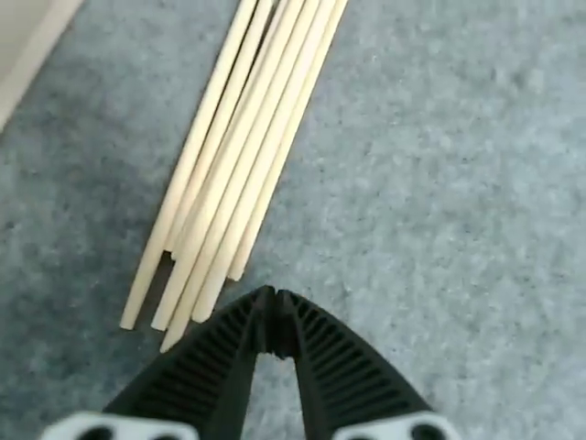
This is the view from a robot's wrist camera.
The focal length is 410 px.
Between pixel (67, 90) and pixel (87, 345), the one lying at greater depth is pixel (67, 90).
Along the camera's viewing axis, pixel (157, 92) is 157 mm out.
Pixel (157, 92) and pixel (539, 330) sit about 165 mm from each other.
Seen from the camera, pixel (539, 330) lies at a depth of 147 mm.
